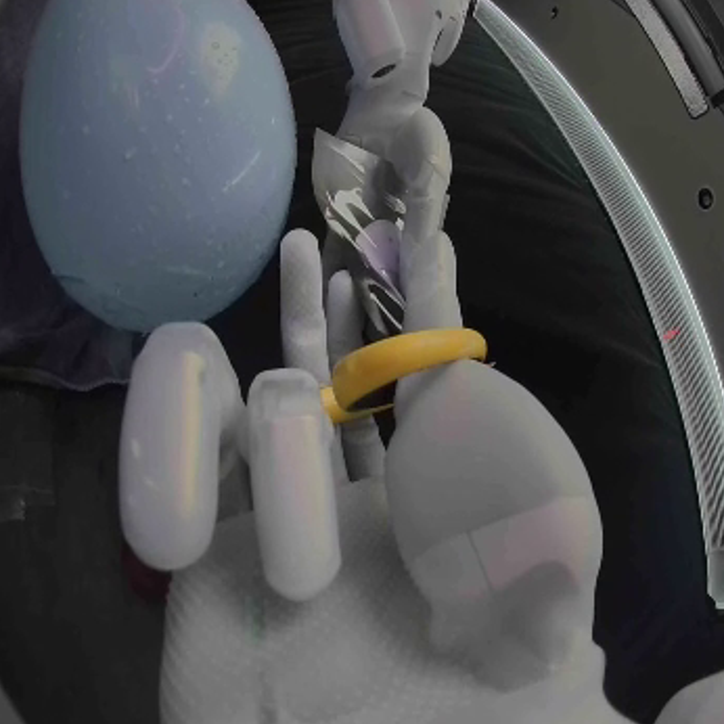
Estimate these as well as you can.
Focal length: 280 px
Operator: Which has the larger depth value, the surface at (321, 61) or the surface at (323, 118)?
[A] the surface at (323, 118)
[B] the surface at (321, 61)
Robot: [B]
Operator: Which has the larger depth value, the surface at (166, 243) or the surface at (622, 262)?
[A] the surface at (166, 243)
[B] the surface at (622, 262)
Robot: [B]
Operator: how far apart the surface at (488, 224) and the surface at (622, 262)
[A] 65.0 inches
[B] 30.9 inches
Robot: [B]
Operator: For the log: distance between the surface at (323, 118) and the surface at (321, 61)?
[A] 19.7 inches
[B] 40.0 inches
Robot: [A]
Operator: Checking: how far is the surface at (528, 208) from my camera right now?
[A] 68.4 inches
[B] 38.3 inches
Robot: [B]
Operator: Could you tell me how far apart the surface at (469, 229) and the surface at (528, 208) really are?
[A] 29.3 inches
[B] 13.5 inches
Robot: [B]
